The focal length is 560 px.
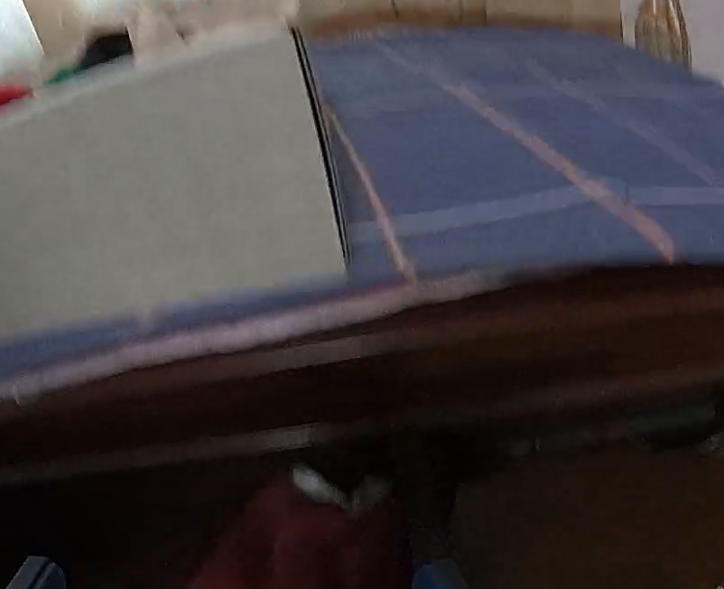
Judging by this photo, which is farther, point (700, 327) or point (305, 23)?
point (305, 23)

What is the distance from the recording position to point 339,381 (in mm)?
169

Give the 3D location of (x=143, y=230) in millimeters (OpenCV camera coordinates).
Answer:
(-68, -22, 167)

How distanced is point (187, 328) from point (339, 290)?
49mm

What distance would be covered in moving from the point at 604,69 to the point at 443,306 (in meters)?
0.360

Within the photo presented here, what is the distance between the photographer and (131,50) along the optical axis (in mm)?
239

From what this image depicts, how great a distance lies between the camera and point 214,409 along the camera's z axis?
0.551 feet

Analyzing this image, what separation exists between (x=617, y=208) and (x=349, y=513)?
0.518 feet

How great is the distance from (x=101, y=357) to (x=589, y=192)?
0.184 m

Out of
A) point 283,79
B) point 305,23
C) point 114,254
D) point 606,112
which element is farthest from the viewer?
point 305,23

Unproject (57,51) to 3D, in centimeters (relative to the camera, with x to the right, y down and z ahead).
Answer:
(-35.2, -32.8, 57.8)

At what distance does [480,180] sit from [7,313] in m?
0.189

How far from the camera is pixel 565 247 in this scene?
0.549 ft

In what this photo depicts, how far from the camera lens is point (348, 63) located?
47.5 cm

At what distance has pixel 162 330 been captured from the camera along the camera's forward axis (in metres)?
0.167

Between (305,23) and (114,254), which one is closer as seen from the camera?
(114,254)

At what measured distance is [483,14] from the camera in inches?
24.87

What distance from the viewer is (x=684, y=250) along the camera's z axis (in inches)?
6.41

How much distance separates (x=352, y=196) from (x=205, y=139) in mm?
78

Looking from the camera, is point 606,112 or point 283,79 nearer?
point 283,79

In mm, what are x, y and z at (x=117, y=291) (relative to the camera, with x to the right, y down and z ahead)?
(-83, -3, 179)

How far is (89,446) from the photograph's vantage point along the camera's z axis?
0.170m

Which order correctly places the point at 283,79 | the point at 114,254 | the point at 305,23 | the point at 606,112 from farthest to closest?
the point at 305,23 → the point at 606,112 → the point at 114,254 → the point at 283,79
